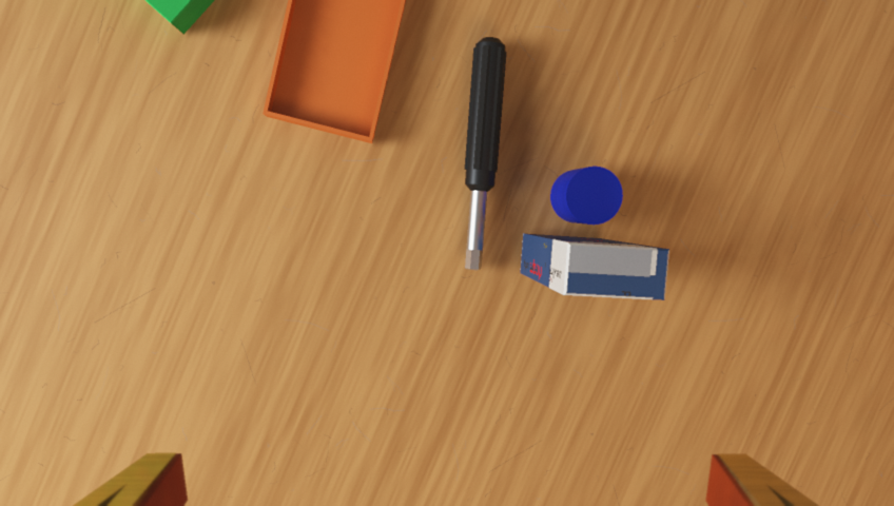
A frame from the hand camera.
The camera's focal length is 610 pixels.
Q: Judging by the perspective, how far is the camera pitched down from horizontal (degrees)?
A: 83
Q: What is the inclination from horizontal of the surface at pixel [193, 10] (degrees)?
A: 90
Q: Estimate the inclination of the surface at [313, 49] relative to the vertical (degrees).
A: 90
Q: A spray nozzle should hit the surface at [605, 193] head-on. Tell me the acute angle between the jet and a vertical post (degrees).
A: 0
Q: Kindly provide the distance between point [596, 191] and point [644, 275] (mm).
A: 60
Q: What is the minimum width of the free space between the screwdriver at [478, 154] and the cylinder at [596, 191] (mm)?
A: 30
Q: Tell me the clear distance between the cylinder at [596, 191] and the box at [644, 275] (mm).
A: 7
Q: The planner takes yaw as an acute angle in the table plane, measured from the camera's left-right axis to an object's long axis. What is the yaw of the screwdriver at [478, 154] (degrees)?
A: 86
